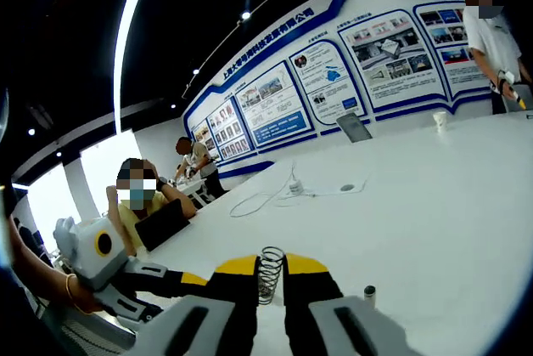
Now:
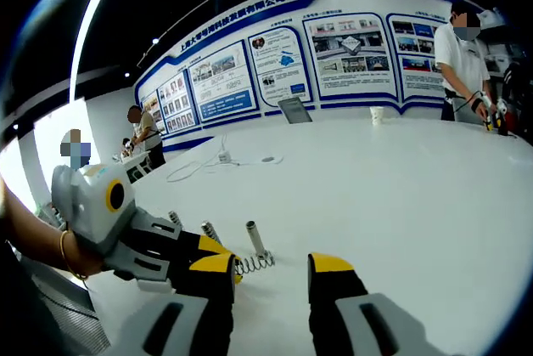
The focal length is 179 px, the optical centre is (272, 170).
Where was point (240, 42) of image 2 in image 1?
[282, 62]
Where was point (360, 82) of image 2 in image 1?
[408, 87]
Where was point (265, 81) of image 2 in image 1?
[316, 100]
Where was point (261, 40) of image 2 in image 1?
[303, 58]
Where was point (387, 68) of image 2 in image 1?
[430, 66]
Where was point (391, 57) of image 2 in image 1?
[431, 53]
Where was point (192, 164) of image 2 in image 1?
[258, 195]
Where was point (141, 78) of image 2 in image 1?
[188, 109]
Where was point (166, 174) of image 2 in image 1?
[229, 208]
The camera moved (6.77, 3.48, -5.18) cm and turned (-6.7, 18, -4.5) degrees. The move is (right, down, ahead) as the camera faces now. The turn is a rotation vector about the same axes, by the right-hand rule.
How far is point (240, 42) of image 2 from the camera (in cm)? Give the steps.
Match in image 1: (282, 62)
Lens distortion: too large to triangulate
Depth: about 198.3 cm
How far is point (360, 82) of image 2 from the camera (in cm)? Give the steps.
Match in image 1: (408, 87)
Lens distortion: too large to triangulate
Depth: about 168.9 cm
